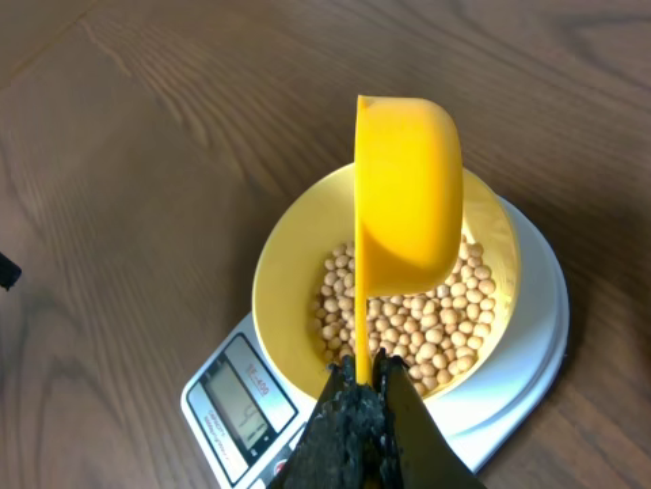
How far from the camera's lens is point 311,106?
1.268 ft

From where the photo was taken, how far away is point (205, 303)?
0.331 m

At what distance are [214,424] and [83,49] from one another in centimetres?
63.3

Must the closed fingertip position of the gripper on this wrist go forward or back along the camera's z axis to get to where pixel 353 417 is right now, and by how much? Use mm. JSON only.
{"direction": "back", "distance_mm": 19}

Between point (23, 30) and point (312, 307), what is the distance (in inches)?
29.91

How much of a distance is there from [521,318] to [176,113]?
40.8 cm

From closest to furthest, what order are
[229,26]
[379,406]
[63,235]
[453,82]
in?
[379,406], [453,82], [63,235], [229,26]

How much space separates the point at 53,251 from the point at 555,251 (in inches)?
17.53

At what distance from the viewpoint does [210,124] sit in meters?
0.436

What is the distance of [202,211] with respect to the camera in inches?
15.01

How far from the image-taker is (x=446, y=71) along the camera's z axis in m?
0.338

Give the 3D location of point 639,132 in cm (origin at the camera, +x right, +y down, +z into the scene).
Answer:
(18.8, -6.7, 24.9)

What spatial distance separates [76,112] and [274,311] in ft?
1.660

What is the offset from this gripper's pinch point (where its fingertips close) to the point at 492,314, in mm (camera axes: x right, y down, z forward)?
(69, -3, 98)

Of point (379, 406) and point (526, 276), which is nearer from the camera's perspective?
point (379, 406)

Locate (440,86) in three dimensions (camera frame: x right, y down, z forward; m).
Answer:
(0.089, -0.123, 0.335)

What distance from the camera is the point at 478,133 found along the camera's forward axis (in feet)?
0.977

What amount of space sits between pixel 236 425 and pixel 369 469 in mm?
212

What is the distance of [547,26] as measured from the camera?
1.040 feet

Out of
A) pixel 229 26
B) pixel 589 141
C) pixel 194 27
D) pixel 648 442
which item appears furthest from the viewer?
pixel 194 27

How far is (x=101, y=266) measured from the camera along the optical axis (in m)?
0.404

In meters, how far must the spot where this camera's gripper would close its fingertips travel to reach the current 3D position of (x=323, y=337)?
0.126

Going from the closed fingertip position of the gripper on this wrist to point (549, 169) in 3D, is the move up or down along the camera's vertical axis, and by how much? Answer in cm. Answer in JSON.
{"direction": "up", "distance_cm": 8.1}

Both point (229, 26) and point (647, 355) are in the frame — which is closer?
point (647, 355)

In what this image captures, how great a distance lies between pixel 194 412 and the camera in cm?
27.2

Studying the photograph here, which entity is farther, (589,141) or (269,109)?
(269,109)

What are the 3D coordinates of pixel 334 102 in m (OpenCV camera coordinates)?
(0.008, -0.121, 0.377)
